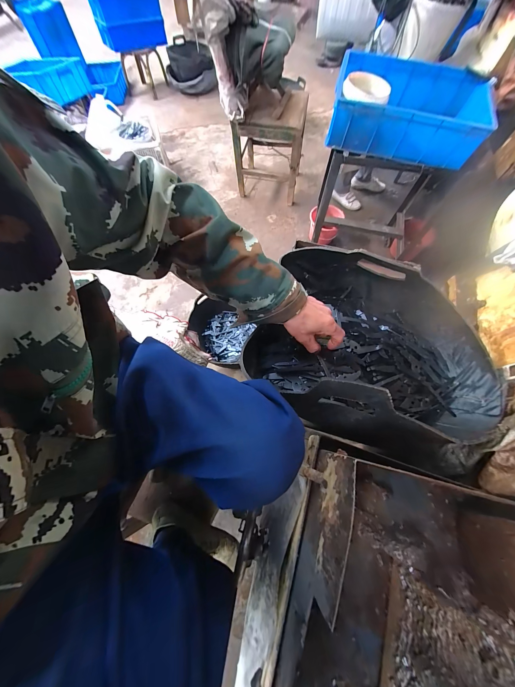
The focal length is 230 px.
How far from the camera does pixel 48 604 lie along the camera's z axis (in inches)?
8.80

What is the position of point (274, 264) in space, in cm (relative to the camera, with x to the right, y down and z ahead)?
(2.4, -11.4, 33.7)

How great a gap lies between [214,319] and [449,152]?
1174 millimetres

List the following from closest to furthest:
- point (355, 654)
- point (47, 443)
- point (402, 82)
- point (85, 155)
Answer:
point (85, 155), point (47, 443), point (355, 654), point (402, 82)

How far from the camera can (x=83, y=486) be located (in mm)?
260

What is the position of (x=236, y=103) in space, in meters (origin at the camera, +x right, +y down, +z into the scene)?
(-0.116, -1.322, 1.290)

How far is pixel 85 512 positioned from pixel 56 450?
0.252ft

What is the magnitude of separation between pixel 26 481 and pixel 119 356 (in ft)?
0.521

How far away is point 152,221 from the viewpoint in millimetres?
255

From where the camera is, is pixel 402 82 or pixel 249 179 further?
pixel 249 179

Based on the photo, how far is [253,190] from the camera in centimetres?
177.2

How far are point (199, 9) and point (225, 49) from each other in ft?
0.492

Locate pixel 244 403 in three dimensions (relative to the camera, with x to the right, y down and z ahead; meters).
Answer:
(-0.015, 0.069, 0.267)

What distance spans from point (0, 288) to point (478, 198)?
1.748 m

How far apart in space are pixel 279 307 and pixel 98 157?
0.251m

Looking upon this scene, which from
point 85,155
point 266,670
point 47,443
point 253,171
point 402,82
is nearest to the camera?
point 85,155

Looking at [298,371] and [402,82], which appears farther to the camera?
[402,82]

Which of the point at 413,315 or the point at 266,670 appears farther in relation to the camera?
the point at 413,315

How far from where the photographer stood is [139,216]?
0.245 metres

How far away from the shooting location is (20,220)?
0.460ft

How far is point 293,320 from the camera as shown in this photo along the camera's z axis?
37.0cm

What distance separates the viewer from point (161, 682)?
0.212 meters

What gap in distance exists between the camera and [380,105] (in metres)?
0.775
